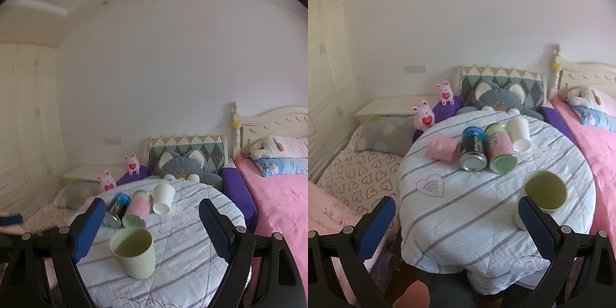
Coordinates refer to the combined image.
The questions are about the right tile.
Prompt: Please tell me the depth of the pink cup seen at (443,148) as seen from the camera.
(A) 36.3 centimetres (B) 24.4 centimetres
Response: A

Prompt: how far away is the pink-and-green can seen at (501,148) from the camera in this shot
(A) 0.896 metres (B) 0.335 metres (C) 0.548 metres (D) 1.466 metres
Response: B

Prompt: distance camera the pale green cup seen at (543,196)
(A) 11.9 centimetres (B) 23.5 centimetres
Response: B

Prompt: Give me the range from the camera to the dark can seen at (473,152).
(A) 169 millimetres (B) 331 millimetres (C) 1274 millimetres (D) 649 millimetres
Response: B

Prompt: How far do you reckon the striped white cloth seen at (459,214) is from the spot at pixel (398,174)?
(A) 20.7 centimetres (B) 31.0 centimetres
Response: A

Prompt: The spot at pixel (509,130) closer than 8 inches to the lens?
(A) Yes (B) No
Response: B

